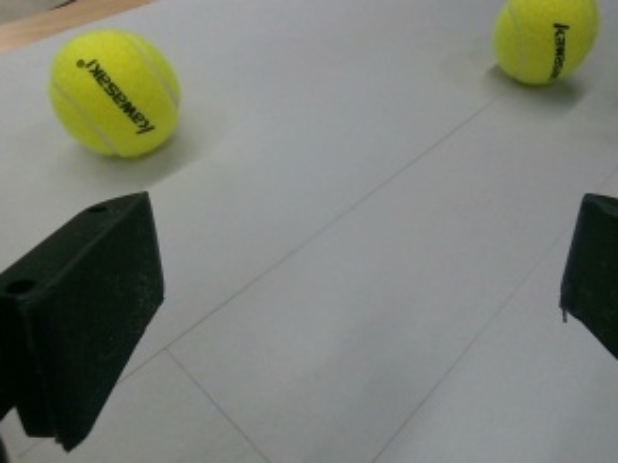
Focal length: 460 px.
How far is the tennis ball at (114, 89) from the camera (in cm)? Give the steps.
True size: about 6.3 cm
Edges: (107, 154), (121, 32)
Size in pixels = sqrt((121 - 107)^2 + (154 - 32)^2) = 123 px
Distance from the camera = focal length * true size / size in pixels = 460 * 6.3 / 123 = 23.6 cm
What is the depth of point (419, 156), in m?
0.280
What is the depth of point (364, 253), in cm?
22.8
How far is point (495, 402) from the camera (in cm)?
18.2
